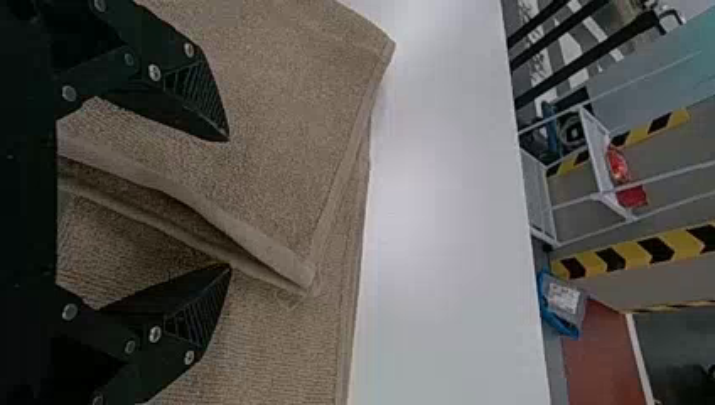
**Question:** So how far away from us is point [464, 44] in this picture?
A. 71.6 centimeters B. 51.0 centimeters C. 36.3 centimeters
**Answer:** B. 51.0 centimeters

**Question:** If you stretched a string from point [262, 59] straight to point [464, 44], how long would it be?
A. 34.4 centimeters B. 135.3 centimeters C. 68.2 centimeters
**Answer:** A. 34.4 centimeters

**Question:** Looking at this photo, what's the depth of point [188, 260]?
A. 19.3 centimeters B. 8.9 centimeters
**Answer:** A. 19.3 centimeters

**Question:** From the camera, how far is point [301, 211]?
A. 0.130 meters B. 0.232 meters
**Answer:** B. 0.232 meters

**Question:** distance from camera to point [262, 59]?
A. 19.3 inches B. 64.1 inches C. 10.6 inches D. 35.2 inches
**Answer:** C. 10.6 inches

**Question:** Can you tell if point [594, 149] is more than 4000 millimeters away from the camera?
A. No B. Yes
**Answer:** A. No

